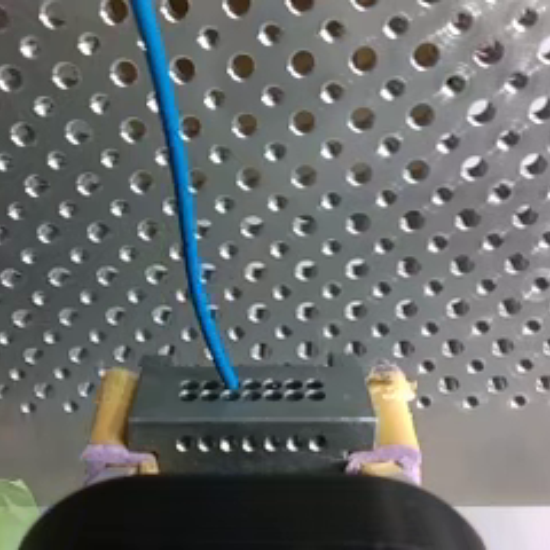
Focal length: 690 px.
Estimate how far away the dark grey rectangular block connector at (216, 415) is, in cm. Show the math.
Actual size ≈ 3.8 cm
Endpoints: (129, 415), (372, 415)
Apparent size = 372 - 129 = 243 px
Depth = focal length * actual size / apparent size = 690 * 3.8 / 243 = 10.8 cm
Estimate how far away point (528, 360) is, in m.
0.29
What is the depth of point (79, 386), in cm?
30.9
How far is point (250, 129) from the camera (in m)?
0.24
